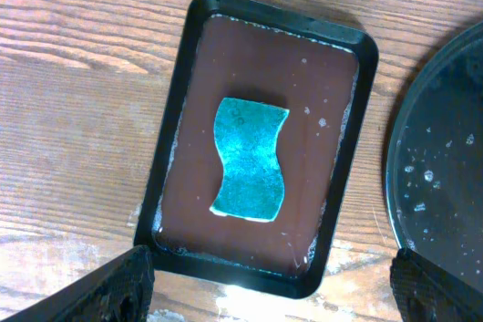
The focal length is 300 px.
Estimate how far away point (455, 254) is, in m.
0.335
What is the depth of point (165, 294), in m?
0.325
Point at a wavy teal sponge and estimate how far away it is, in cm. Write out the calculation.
Location: (248, 158)
Edges: (246, 219), (251, 101)
Size in pixels = sqrt((251 - 246)**2 + (219 - 101)**2) = 118 px
True size ~ 11.6 cm
Distance = focal length * true size / size in pixels = 300 * 11.6 / 118 = 29.5 cm
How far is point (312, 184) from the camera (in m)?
0.323
